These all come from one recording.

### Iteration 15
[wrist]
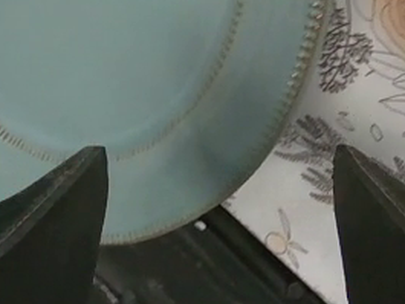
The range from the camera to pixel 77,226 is 0.122 metres.

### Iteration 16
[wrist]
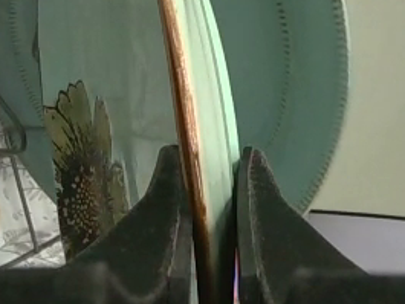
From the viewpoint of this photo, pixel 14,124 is 0.349 metres away.
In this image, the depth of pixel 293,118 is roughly 0.232 metres.

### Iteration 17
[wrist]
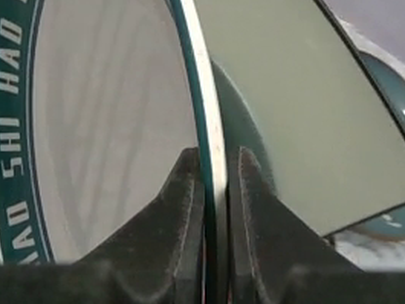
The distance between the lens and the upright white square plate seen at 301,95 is 0.365 metres.

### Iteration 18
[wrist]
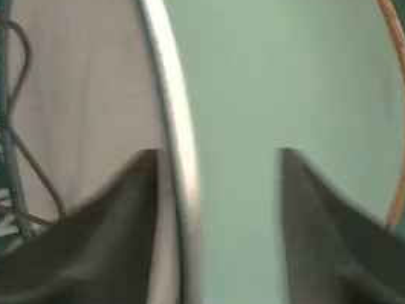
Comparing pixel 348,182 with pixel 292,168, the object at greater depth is pixel 348,182.
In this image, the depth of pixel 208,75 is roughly 0.212 metres.
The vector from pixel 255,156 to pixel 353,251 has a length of 0.135 metres.
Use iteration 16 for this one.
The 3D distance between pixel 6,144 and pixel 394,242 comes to 0.398 metres.
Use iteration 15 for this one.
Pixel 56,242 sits 0.106 metres from the camera.
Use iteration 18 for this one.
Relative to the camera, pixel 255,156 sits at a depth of 0.219 metres.
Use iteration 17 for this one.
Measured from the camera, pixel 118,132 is 0.191 metres away.
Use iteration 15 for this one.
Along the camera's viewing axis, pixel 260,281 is 0.236 metres out.
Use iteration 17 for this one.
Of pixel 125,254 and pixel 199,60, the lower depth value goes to pixel 125,254.
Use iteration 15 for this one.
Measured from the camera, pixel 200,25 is 0.178 metres away.
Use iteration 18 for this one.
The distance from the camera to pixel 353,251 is 0.085 metres.
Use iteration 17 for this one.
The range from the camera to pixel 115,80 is 0.185 metres.
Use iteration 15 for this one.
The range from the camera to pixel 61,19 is 0.217 metres.
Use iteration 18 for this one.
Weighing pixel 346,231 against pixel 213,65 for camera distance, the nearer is pixel 346,231.
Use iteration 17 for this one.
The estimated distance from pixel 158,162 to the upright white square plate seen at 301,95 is 0.207 metres.
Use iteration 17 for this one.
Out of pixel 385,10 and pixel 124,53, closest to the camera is pixel 124,53.
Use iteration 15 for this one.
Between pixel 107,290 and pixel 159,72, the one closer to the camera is pixel 159,72.
